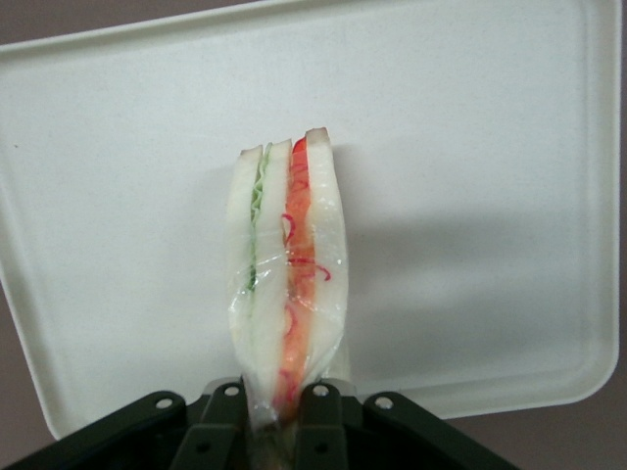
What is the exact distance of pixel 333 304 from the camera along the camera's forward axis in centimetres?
13.4

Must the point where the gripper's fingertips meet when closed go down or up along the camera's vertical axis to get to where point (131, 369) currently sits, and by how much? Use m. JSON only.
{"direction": "down", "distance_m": 0.037}

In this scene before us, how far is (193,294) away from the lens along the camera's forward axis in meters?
0.25

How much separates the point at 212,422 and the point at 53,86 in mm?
226

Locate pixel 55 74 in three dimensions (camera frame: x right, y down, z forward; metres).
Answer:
(-0.154, -0.098, 0.223)

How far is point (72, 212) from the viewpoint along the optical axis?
0.784ft

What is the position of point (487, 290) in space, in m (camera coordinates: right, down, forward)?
(0.110, 0.032, 0.243)

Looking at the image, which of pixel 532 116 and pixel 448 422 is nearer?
pixel 532 116

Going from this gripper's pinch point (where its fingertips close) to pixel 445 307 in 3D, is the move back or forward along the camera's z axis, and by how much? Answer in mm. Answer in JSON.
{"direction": "forward", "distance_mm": 83}

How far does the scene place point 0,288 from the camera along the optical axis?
0.25 metres

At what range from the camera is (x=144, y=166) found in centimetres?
23.3

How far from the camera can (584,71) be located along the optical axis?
0.22m

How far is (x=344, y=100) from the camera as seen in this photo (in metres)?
0.22

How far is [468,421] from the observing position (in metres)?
0.26

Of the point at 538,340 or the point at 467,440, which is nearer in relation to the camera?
the point at 467,440

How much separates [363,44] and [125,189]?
16.8cm

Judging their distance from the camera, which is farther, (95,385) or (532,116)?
(95,385)

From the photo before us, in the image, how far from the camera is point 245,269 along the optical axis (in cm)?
14.2

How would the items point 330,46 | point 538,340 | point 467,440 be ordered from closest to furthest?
point 467,440
point 330,46
point 538,340

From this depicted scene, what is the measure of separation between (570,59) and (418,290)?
0.16 m

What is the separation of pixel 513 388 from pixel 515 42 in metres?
0.22

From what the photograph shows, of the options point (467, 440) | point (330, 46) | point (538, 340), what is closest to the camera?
point (467, 440)

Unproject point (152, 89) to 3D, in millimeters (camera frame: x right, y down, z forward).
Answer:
(-97, -89, 224)

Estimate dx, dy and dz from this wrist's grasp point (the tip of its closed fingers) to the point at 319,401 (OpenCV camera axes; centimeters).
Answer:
(1.3, -0.5, -5.2)

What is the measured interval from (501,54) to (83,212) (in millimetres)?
269

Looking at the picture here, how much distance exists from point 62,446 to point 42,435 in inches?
9.49

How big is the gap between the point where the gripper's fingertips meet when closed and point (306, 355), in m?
0.04
